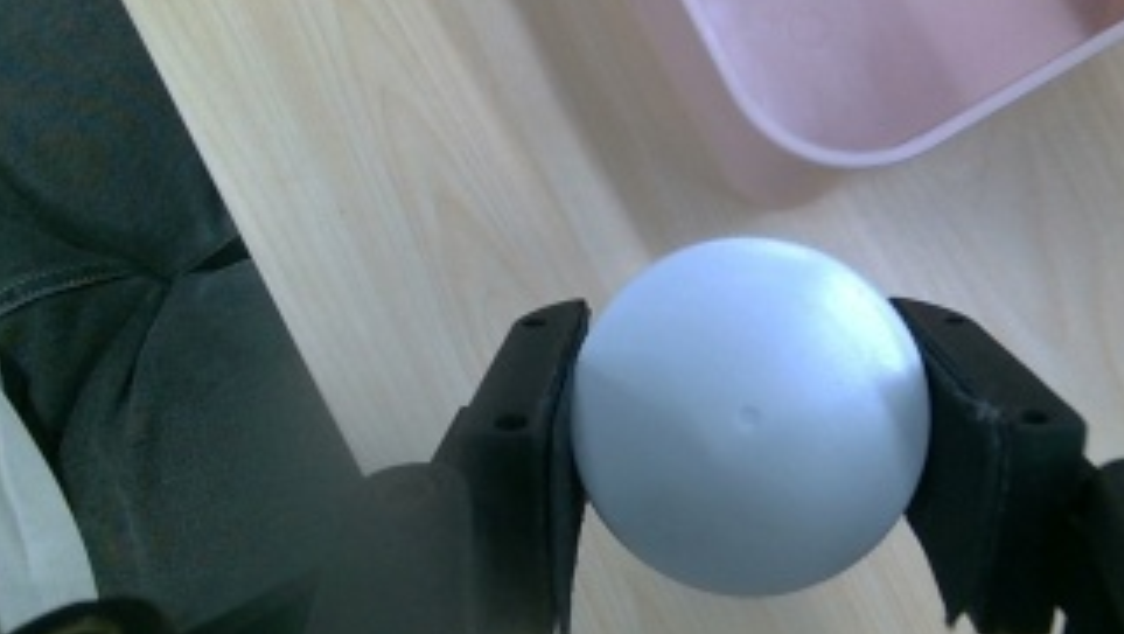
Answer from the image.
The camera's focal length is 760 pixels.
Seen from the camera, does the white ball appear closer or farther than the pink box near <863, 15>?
closer
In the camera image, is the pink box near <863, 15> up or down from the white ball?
up
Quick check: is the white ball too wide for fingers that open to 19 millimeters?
yes
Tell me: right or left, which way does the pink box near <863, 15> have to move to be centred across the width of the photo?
left
